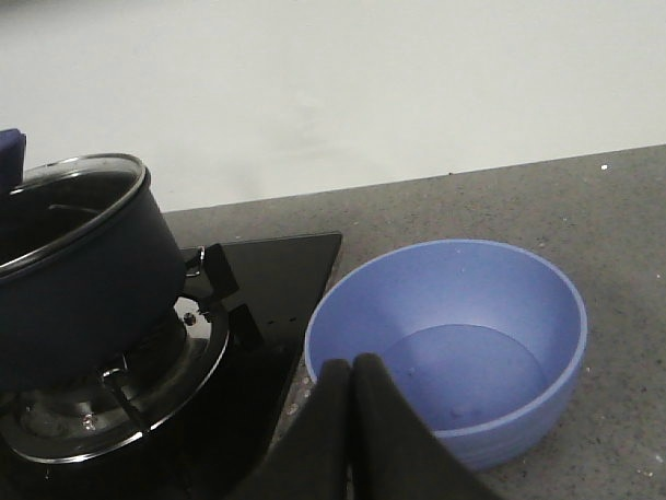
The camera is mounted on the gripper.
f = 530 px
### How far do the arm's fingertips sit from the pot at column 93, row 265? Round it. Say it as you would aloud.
twenty-five centimetres

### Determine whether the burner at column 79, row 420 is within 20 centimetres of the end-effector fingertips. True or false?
false

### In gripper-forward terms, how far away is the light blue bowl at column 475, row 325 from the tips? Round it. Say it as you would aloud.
twenty-one centimetres

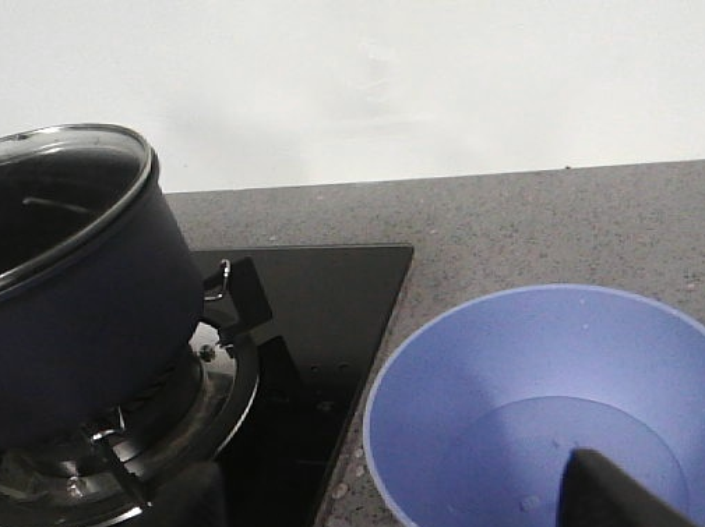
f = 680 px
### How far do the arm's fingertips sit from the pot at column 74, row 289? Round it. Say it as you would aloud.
twenty-two centimetres

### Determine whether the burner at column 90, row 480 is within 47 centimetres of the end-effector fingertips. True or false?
true

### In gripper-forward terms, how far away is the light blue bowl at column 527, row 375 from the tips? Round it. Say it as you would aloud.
twenty-one centimetres

